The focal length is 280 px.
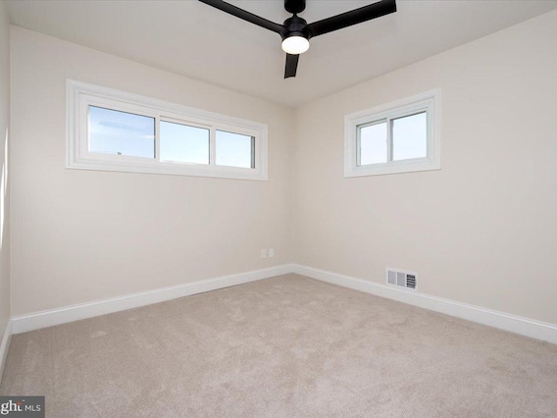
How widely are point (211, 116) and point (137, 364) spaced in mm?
2798

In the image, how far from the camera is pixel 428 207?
9.45 feet

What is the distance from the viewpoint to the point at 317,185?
4.15m

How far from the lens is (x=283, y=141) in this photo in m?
4.43

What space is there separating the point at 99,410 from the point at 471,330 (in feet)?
8.91

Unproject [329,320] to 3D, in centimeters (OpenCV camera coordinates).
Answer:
(48, 104, 260)

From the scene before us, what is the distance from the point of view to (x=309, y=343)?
2.17 meters

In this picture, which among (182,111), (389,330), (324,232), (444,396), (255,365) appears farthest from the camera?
(324,232)

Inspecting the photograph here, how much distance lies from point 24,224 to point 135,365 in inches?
64.0

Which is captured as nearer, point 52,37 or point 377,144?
point 52,37

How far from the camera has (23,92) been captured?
8.20 feet

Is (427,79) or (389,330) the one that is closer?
(389,330)

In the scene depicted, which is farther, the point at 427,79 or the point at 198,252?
the point at 198,252

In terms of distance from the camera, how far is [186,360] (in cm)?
197

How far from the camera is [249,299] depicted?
322 cm

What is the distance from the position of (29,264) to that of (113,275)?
25.5 inches

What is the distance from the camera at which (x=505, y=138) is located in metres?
2.37

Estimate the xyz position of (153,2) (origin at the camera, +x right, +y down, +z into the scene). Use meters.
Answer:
(-0.94, -1.57, 2.18)

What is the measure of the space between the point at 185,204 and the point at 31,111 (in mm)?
1573

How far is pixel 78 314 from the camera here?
2.72 meters

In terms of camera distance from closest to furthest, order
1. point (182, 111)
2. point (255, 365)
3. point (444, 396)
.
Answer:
1. point (444, 396)
2. point (255, 365)
3. point (182, 111)

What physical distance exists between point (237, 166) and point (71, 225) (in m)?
2.00

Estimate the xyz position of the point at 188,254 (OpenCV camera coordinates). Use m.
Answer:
(-1.07, 0.55, 3.44)
